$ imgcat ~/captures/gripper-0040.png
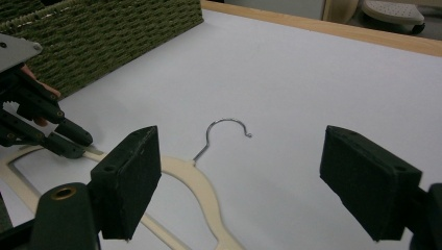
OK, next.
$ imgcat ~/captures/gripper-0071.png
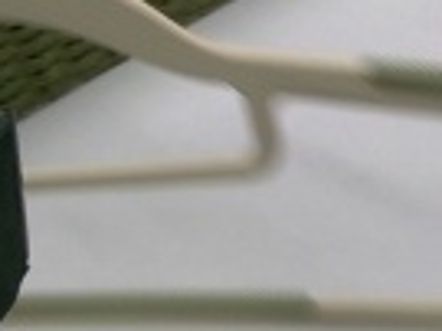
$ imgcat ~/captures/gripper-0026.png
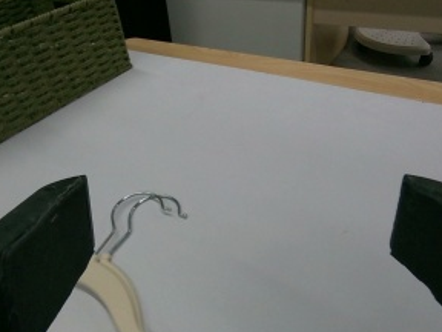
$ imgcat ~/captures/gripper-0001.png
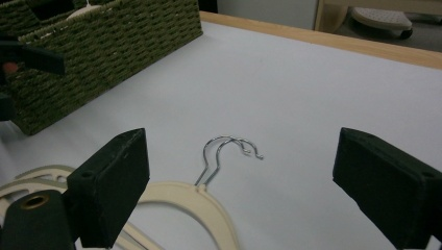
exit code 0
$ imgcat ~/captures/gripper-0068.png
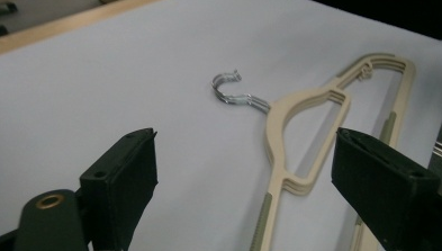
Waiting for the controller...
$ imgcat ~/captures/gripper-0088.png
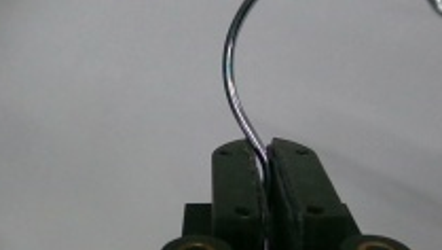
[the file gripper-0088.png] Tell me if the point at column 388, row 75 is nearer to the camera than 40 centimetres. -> Yes.
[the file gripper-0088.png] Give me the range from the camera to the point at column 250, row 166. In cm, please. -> 9.8
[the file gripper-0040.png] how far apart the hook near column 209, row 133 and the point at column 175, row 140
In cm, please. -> 4.2
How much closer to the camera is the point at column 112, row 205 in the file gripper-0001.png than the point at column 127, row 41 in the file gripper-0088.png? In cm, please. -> 15.2
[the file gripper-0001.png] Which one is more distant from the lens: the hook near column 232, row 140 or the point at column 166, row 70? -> point at column 166, row 70
